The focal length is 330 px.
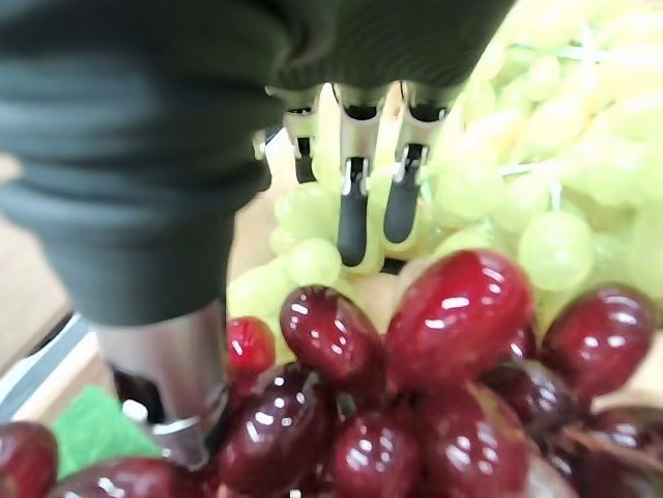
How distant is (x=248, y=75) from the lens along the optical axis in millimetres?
53

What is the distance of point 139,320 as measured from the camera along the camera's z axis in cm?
6.2

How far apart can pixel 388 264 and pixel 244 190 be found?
12.3 cm

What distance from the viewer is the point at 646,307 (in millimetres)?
102

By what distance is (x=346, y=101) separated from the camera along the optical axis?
0.118 m

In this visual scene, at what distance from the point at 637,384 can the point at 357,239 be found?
11.5cm

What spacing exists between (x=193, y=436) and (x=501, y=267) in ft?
0.300

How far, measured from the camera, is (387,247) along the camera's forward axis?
0.167 m

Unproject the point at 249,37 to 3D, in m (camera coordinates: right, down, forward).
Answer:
(-0.010, -0.034, 0.049)

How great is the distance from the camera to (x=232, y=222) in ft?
0.211

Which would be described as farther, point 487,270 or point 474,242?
point 474,242

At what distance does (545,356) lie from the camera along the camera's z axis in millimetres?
111

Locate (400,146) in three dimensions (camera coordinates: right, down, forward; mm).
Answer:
(34, -47, 132)

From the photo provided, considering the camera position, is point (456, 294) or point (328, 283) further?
point (328, 283)

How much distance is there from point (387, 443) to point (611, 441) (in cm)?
6.4

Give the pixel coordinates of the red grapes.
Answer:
(444, 322)

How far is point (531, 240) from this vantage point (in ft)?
0.410

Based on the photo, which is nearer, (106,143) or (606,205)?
(106,143)
